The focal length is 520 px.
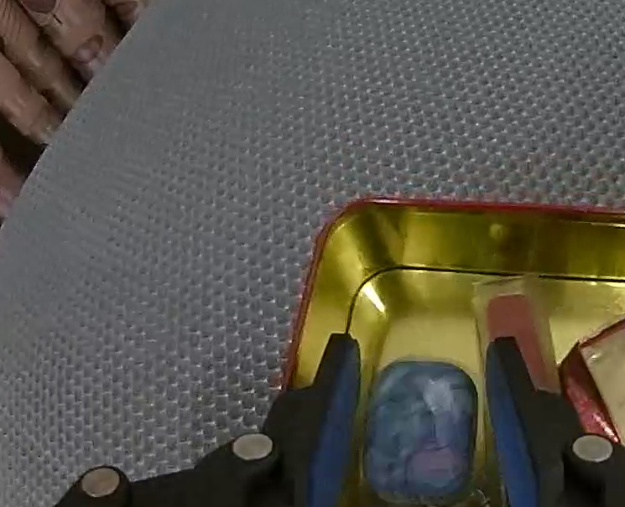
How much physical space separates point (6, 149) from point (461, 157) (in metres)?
0.537

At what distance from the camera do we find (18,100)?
0.483 metres

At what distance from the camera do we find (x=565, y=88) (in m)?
0.181

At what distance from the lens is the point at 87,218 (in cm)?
22.9

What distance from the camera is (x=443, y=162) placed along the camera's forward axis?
0.609ft

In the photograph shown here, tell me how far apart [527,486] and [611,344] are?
4.5 cm

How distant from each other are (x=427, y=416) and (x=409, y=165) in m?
0.108

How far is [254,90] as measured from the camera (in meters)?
0.228

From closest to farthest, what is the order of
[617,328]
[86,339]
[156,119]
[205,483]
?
1. [205,483]
2. [617,328]
3. [86,339]
4. [156,119]

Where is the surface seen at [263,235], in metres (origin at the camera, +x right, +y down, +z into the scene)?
(-0.019, -0.006, 0.194)

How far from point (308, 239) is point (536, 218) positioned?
9.1 centimetres

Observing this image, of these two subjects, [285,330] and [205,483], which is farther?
[285,330]

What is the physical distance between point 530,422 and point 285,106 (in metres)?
0.173

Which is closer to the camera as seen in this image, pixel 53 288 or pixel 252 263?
pixel 252 263

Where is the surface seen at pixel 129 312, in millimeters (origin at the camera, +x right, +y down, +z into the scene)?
(-75, 24, 200)

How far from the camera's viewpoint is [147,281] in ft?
0.665

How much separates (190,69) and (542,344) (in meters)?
0.214

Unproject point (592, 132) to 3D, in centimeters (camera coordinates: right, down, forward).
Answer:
(10.5, -4.6, 17.0)

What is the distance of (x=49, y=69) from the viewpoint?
51.6 centimetres

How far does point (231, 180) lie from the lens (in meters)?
0.210

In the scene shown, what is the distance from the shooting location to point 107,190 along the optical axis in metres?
0.232

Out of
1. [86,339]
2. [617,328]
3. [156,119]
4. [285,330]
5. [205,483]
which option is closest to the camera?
[205,483]

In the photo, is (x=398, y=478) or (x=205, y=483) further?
(x=398, y=478)
